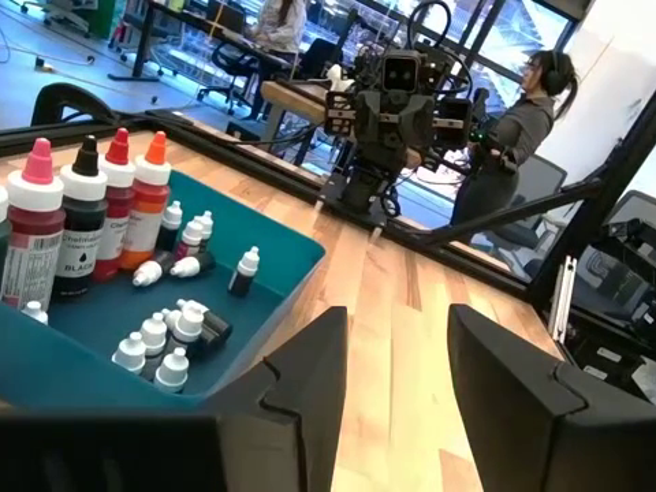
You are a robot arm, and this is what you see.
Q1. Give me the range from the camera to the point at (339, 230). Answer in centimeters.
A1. 70 centimeters

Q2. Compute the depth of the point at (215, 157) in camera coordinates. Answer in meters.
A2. 0.76 meters

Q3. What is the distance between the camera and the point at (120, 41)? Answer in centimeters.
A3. 464 centimeters

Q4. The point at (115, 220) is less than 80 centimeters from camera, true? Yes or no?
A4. yes

